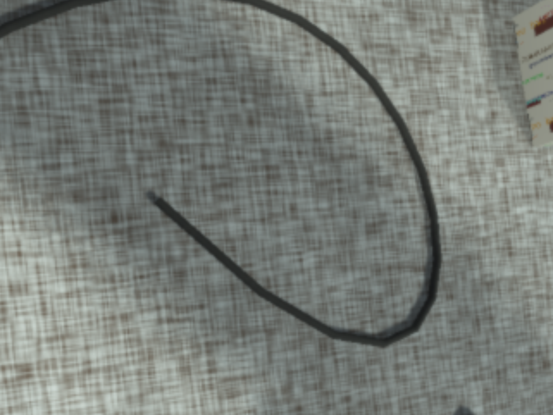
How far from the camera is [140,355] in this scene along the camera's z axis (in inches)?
11.66

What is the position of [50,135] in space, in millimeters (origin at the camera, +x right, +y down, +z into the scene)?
(-110, -35, 297)

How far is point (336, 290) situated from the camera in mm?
352

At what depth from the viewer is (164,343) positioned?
303 millimetres

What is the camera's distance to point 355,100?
1.242 feet

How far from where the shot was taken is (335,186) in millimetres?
363

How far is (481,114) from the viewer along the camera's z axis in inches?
16.46

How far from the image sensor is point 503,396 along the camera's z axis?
391 mm

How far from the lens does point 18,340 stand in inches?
10.71

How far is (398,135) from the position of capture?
0.388 metres
